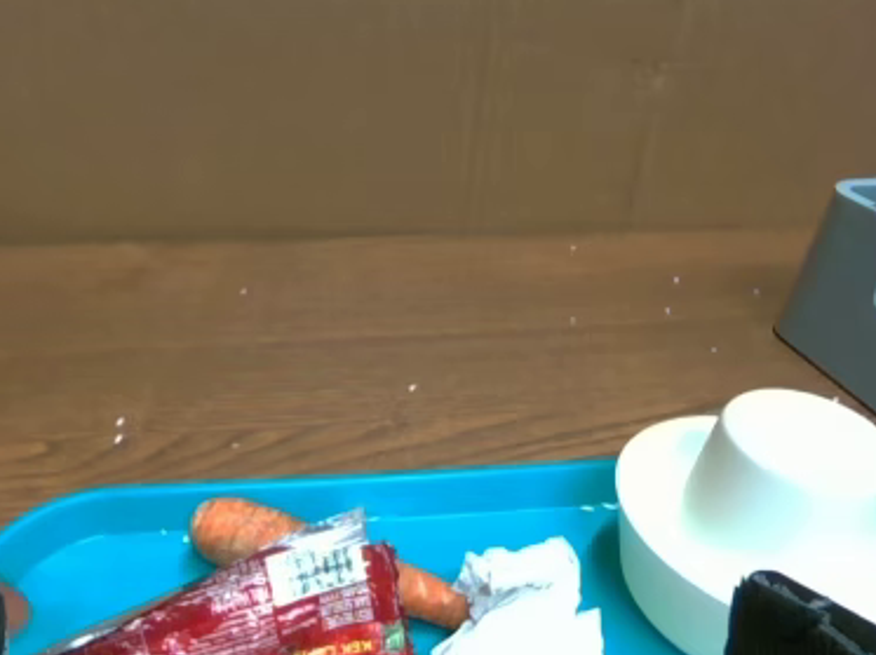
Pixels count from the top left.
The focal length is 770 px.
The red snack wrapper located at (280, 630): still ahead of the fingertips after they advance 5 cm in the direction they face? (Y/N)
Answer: Y
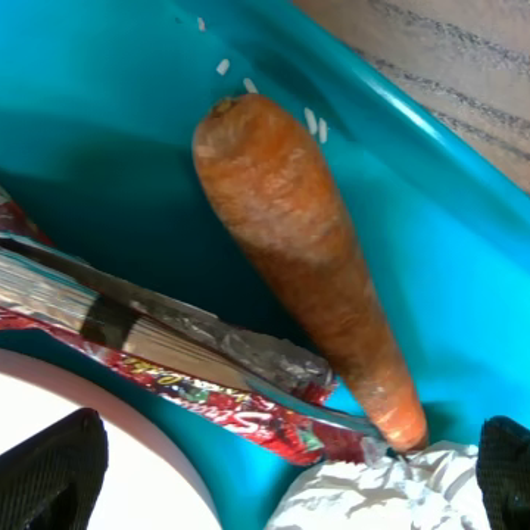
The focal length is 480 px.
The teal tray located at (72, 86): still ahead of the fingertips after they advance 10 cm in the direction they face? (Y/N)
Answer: N
